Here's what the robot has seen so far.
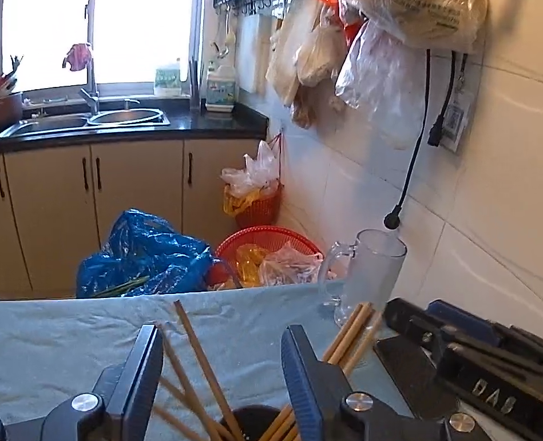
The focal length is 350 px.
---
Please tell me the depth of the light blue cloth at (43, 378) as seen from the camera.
347 mm
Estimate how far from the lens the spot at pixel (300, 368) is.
97 mm
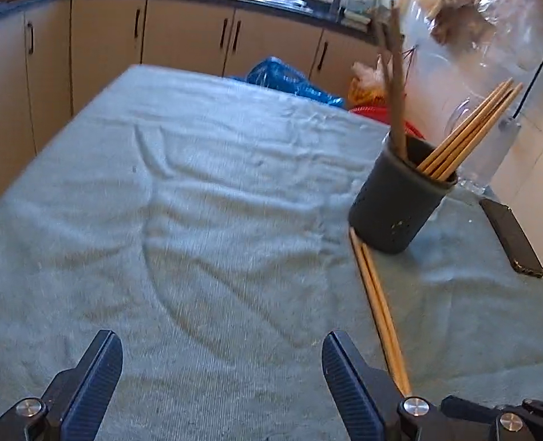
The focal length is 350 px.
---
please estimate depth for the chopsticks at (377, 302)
289 mm
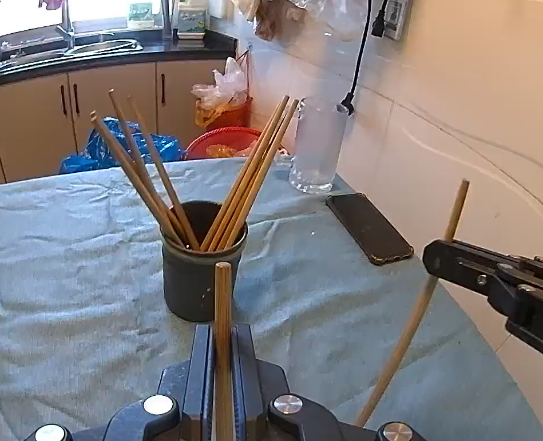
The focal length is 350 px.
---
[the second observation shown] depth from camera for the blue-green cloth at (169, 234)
284 mm
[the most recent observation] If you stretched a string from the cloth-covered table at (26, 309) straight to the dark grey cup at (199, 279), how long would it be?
206 mm
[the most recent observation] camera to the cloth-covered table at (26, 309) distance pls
310 mm
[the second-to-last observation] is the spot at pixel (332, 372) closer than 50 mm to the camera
No
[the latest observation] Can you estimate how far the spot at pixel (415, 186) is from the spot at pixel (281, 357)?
475 mm
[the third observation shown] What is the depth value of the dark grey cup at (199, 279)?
313 mm
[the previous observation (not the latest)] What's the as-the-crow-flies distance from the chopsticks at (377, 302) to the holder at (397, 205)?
91 mm
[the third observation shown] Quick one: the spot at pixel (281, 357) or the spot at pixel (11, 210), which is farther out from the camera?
The spot at pixel (11, 210)
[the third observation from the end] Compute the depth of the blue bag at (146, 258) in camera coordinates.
836 mm
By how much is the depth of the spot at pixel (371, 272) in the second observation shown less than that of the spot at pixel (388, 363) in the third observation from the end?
156 mm
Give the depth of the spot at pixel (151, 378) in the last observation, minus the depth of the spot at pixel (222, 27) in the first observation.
-1281 mm
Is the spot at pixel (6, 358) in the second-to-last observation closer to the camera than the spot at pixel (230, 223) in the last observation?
Yes
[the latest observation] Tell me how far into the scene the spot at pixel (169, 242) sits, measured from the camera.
299 mm
